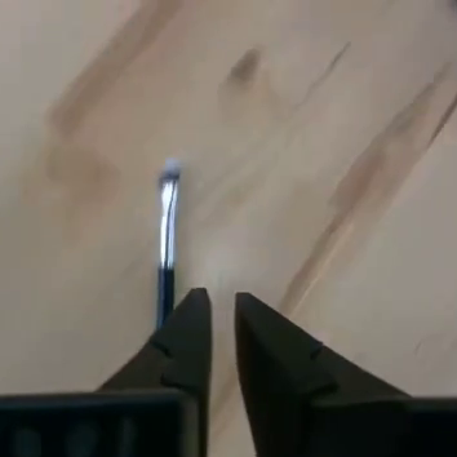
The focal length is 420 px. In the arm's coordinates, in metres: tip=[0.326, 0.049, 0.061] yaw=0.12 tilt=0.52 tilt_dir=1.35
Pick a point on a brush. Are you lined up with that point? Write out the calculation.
Brush: at (167, 245)
Spot straight below the gripper: (189, 304)
Gap right in the picture ≈ -0.009 m
Gap up in the picture ≈ 0.022 m
Picture right, in the arm's axes = (cos(yaw), sin(yaw)) = (cos(0.12), sin(0.12)) = (0.993, 0.120)
Picture up, in the arm's axes = (-sin(yaw), cos(yaw)) = (-0.120, 0.993)
Move = gap right × picture right + gap up × picture up = -0.009 × (0.993, 0.120) + 0.022 × (-0.120, 0.993) = (-0.012, 0.021) m
New position = tip + move = (0.326, 0.049) + (-0.012, 0.021) = (0.314, 0.070) m
Distance to move = √((-0.012)² + 0.021²) = 0.024 m
Lined up (within 0.02 m)? 0.024 ≥ 0.02, so no
